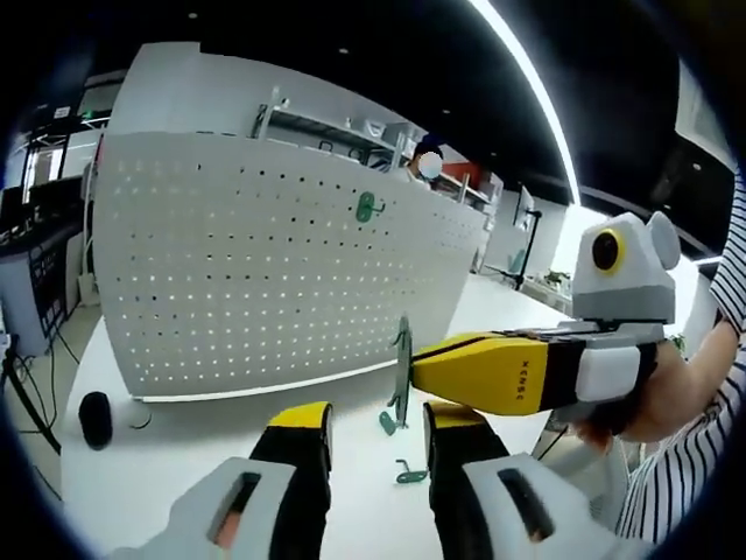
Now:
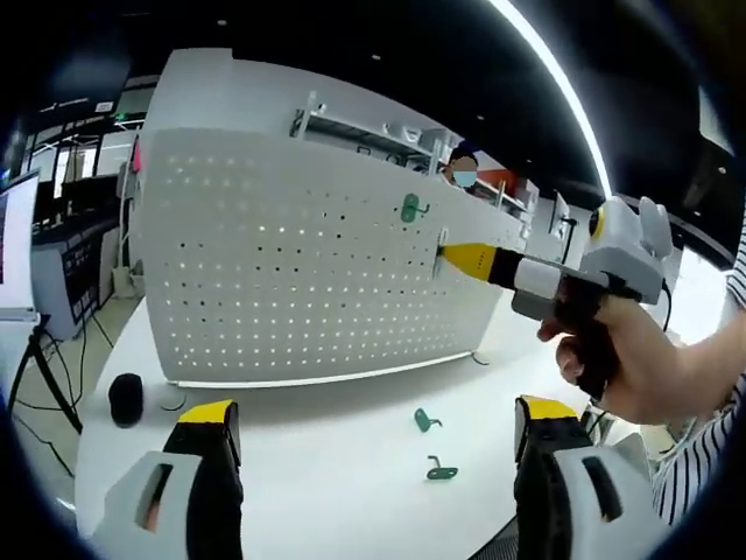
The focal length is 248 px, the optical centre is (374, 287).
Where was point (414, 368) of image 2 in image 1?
[377, 368]
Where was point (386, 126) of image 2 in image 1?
[349, 120]
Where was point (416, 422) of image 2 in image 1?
[381, 426]
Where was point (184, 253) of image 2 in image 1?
[136, 266]
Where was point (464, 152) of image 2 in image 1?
[430, 147]
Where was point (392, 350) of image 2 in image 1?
[352, 353]
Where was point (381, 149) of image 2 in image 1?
[344, 144]
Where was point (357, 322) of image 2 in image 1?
[314, 327]
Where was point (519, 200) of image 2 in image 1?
[483, 192]
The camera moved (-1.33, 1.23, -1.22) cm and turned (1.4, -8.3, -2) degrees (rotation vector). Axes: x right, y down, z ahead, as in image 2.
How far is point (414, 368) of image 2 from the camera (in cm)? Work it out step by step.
In image 1: (377, 368)
Lens distortion: small
Corrected for the turn = (377, 368) rotated by (-1.4, 8.3, 2) degrees = (410, 376)
Disparity in y = 376 - 368 = 8 px, too small to triangulate
Depth ≈ 51.7 cm
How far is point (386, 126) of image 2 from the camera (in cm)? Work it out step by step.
In image 1: (349, 120)
Lens distortion: too large to triangulate
Depth ≈ 216.3 cm
